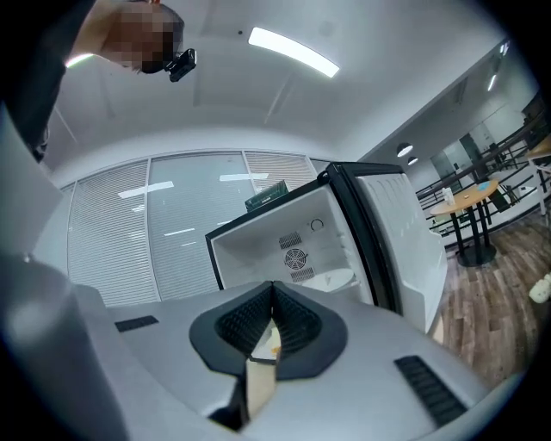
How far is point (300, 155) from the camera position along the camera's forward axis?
1969 mm

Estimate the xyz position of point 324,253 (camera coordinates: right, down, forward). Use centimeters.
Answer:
(18.1, 12.5, 45.3)

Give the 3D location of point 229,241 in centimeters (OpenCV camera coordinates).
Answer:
(-15.3, 7.3, 42.0)

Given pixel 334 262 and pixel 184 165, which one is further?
pixel 184 165

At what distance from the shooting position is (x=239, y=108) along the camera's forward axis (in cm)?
185.3

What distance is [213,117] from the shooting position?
5.146 feet

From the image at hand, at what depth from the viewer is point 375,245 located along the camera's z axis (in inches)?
7.63

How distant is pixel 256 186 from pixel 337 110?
97.44 inches

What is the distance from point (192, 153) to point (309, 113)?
2.342 m

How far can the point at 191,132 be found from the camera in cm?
135.5

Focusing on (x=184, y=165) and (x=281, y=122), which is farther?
(x=281, y=122)

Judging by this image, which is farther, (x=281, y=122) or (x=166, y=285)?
(x=281, y=122)

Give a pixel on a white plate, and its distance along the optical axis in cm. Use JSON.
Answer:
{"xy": [331, 277], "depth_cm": 33.2}

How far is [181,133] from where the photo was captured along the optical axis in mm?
1293

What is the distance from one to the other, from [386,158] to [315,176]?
6.811ft

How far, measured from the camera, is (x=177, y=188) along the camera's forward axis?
3.614 ft

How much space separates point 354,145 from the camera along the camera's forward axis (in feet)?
6.904

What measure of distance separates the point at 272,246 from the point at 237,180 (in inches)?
43.39
